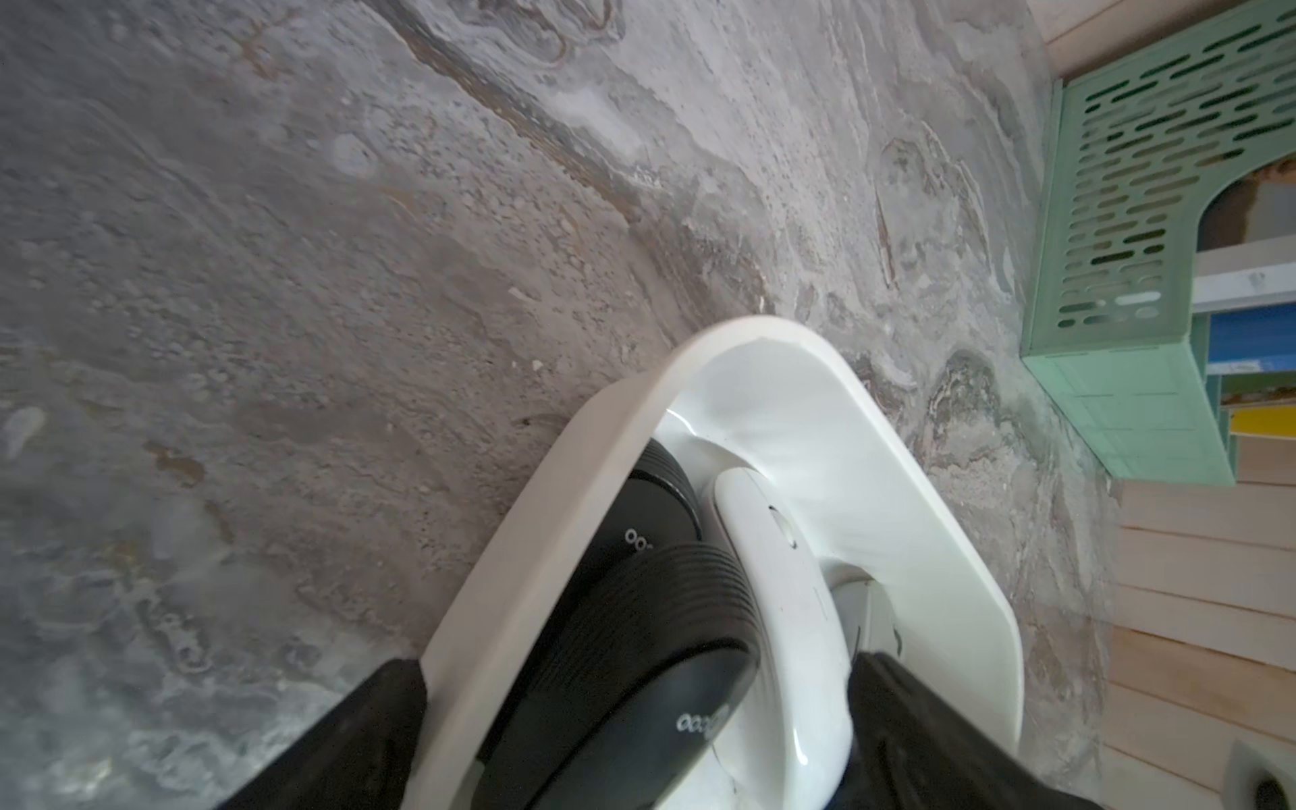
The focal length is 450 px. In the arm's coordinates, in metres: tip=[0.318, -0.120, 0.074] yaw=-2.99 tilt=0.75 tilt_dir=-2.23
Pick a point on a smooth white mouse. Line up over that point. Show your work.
Smooth white mouse: at (785, 738)
Where the gripper would land: (529, 586)
Gap right in the picture ≈ 0.055 m
Gap up in the picture ≈ -0.036 m
Picture right, in the arm's axes = (cos(yaw), sin(yaw)) = (cos(-2.99), sin(-2.99)) = (-0.989, -0.151)
Picture up, in the arm's axes = (-sin(yaw), cos(yaw)) = (0.151, -0.989)
Move = gap right * picture right + gap up * picture up = 0.055 * (-0.989, -0.151) + (-0.036) * (0.151, -0.989) = (-0.060, 0.027) m
New position = tip + move = (0.318, -0.120) + (-0.060, 0.027) = (0.258, -0.093) m
Length of the move = sqrt((-0.060)^2 + 0.027^2) = 0.066 m
Lined up to begin with (within 0.02 m)? 0.066 >= 0.02, so no
